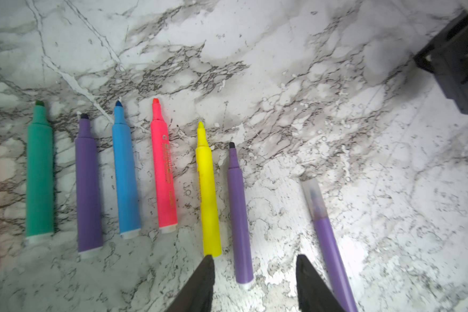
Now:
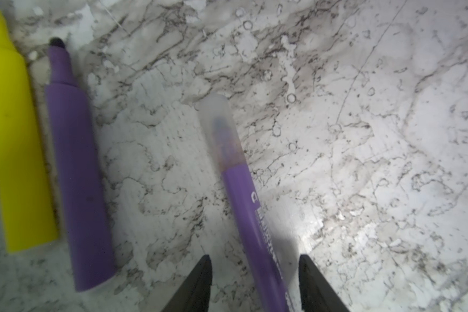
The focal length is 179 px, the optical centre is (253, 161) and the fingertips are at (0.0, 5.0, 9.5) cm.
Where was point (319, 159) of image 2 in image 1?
[364, 214]
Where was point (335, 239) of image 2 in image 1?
[375, 264]
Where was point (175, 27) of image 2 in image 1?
[286, 137]
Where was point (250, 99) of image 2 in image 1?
[325, 178]
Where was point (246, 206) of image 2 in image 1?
[330, 242]
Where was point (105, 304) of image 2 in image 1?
[242, 297]
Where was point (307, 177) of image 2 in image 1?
[358, 225]
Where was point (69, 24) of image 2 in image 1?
[232, 132]
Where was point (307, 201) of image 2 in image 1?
[359, 239]
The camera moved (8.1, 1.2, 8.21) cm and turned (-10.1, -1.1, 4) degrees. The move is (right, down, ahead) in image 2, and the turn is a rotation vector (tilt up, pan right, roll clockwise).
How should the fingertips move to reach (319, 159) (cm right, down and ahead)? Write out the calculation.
Match in image 1: (364, 214)
Lens distortion: small
With the camera's turn undone = (364, 214) rotated by (10.1, 1.1, -4) degrees = (367, 174)
Disparity in x = 367 − 319 = 48 px
Pixels from centre = 367 − 253 = 114 px
Depth = (focal length × move right − pixels from centre × move ahead) ÷ disparity = (179 × 8.1 − 114 × 8.21) ÷ 48 = (1449.9 − 935.94) ÷ 48 = 513.96 ÷ 48 = 10.7 cm
Right of the camera = (x − centre x) × depth ÷ focal length = (319 − 253) × 10.7 ÷ 179 = 3.9 cm
Down from the camera = (y − centre y) × depth ÷ focal length = (159 − 161) × 10.7 ÷ 179 = -0.1 cm
Offset = (right, down, depth) − fingertips = (3.9, -0.1, 10.7) − (0.0, 5.0, 9.5) = (3.9, -5.1, 1.2) cm
If I closed now, would that point be between the fingertips? no
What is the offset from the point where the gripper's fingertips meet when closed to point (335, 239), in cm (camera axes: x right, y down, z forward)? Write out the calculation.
Match in image 1: (375, 264)
Lens distortion: small
With the camera's turn undone = (375, 264) rotated by (10.1, 1.1, -4) degrees = (376, 219)
Disparity in x = 376 − 335 = 41 px
Pixels from centre = 376 − 253 = 123 px
Depth = (focal length × move right − pixels from centre × move ahead) ÷ disparity = (179 × 8.1 − 123 × 8.21) ÷ 41 = (1449.9 − 1009.83) ÷ 41 = 440.07 ÷ 41 = 10.7 cm
Right of the camera ≈ 4.9 cm
Down from the camera ≈ 4.4 cm
Offset = (right, down, depth) − fingertips = (4.9, 4.4, 10.7) − (0.0, 5.0, 9.5) = (4.9, -0.6, 1.2) cm
If I closed now, would that point be between the fingertips? maybe
